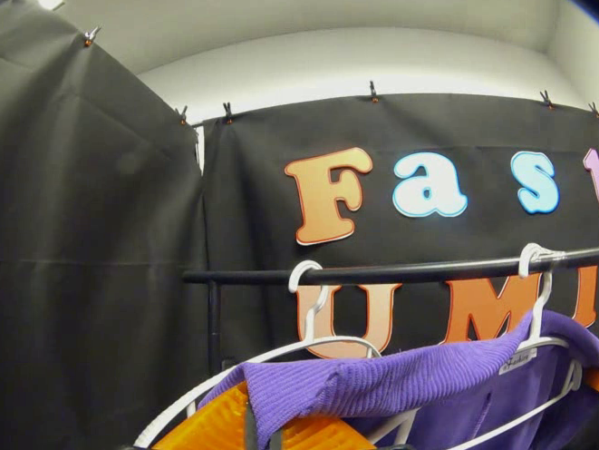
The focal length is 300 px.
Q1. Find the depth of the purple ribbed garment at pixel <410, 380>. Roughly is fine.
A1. Depth: 11 cm.

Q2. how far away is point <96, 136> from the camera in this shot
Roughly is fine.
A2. That's 51 cm.

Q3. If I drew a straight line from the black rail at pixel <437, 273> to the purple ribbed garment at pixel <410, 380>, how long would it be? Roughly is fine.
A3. I get 14 cm.

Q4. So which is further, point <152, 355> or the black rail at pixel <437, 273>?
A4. Point <152, 355> is the farther one.

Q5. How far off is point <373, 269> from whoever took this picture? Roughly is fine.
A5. About 26 cm from the camera.

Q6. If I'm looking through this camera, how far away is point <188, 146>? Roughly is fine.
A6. Around 100 cm.

